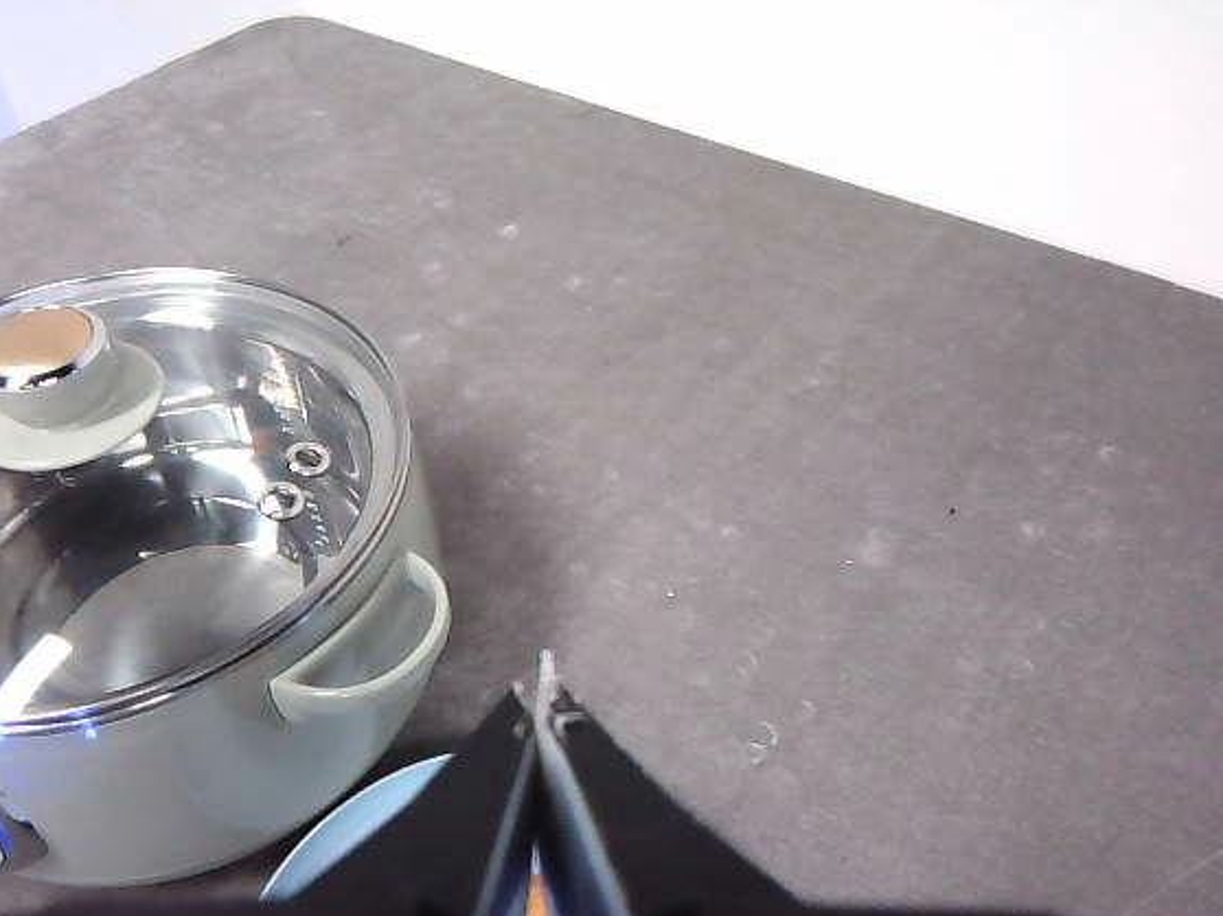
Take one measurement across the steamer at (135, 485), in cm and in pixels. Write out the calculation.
Real span ~ 25.2 cm
Endpoints: (135, 270), (135, 884)
Span in the image = 884 - 270 = 614 px
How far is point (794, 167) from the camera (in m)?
0.781
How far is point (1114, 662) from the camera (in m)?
0.468
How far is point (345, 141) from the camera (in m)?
0.819
